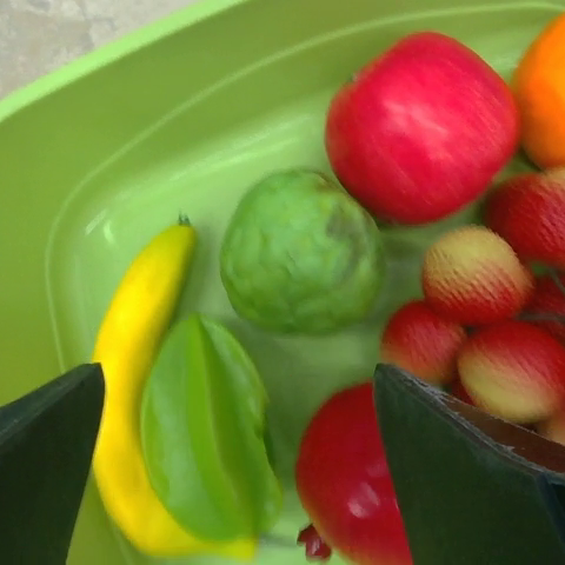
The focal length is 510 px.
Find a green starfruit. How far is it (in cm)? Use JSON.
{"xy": [207, 430], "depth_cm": 20.7}
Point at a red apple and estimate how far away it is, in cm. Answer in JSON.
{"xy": [423, 124], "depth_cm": 19.2}
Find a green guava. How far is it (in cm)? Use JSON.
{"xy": [301, 250], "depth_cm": 19.0}
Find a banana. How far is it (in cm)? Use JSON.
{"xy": [132, 341], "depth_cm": 23.1}
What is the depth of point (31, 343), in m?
0.24
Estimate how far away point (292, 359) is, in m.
0.26
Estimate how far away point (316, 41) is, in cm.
23.3
